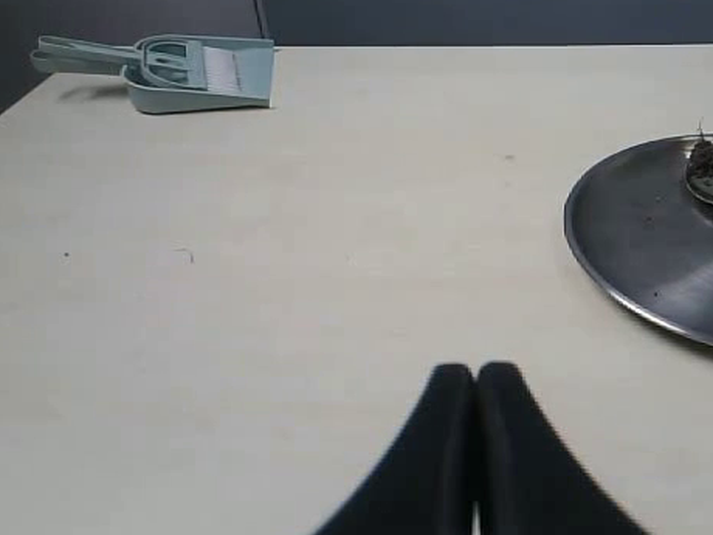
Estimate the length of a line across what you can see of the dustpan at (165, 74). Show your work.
Physical size ≈ 19.8 cm
Edges: (48, 74), (273, 74)
Size in pixels = 273 - 48 = 225 px
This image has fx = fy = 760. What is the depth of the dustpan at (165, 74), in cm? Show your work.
Depth = focal length * physical size / size in pixels = 760 * 19.8 / 225 = 66.9 cm
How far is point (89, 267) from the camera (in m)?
0.44
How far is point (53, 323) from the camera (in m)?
0.40
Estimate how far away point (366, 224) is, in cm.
46.1
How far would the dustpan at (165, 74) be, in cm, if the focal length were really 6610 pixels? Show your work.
Depth = focal length * physical size / size in pixels = 6610 * 19.8 / 225 = 581.7 cm
